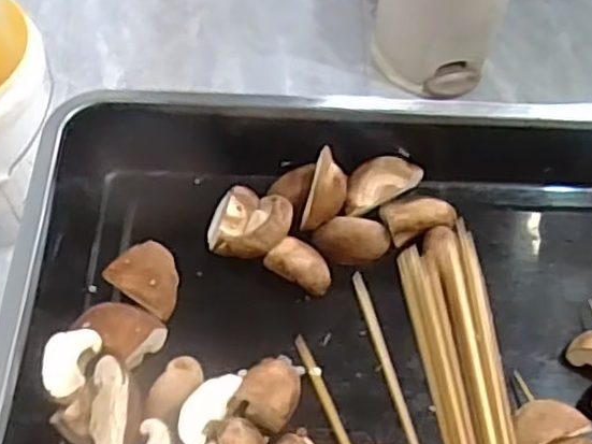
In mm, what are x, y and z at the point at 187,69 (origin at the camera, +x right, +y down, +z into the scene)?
(-218, -307, 1490)

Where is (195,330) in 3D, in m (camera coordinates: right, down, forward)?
(-0.068, 0.073, 0.500)

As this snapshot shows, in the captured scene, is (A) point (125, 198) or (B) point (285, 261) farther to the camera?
(A) point (125, 198)

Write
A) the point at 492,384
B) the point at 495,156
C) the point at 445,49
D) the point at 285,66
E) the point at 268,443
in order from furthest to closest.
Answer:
the point at 285,66 > the point at 445,49 > the point at 495,156 > the point at 268,443 > the point at 492,384

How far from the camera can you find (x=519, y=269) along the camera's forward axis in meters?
0.540

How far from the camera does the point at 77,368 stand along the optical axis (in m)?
0.448

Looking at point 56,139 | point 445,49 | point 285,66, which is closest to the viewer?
point 56,139

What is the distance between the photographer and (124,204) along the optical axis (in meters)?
0.543

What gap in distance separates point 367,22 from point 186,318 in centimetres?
122.4

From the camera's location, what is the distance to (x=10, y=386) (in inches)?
16.43

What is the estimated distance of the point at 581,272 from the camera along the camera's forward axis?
534mm

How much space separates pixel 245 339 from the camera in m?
0.495

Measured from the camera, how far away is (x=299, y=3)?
1635 millimetres

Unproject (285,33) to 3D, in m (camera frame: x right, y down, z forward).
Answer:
(-0.023, -0.414, 1.620)

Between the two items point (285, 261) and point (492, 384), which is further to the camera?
point (285, 261)

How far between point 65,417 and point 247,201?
0.183 m

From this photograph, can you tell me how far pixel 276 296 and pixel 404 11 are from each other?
1002 mm

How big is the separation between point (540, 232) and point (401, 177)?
0.392ft

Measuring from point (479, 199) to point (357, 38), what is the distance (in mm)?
1071

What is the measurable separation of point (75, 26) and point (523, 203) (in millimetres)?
1304

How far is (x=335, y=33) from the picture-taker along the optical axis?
157.6 centimetres

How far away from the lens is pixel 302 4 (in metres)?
1.633
